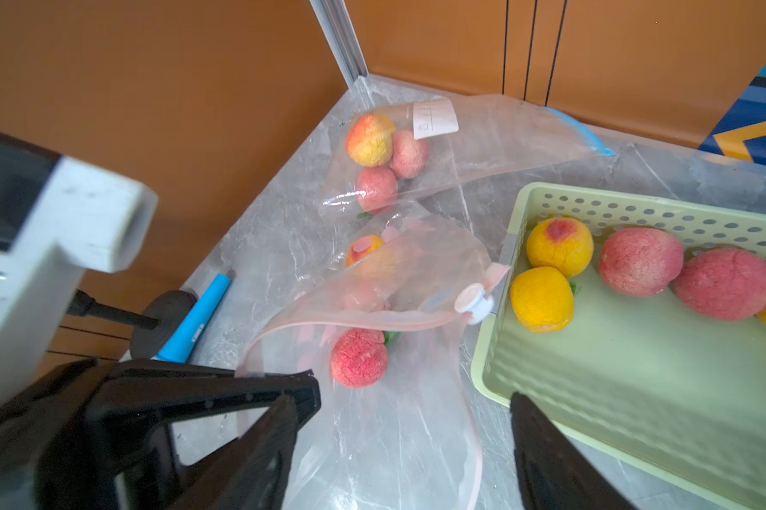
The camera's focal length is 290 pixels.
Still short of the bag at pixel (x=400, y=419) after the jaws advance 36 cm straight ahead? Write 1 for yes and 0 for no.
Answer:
0
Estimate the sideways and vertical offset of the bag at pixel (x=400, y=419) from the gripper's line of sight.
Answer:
left by 0 cm, down by 22 cm
